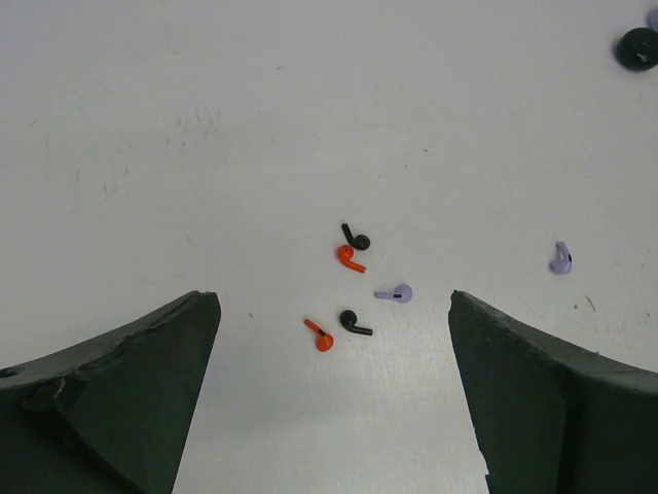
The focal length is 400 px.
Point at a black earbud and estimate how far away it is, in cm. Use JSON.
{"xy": [360, 242], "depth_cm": 37.2}
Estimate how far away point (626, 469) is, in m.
0.061
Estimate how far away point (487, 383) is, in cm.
11.0
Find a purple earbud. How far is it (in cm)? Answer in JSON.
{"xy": [560, 267], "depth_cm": 38.2}
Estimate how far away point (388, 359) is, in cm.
35.7
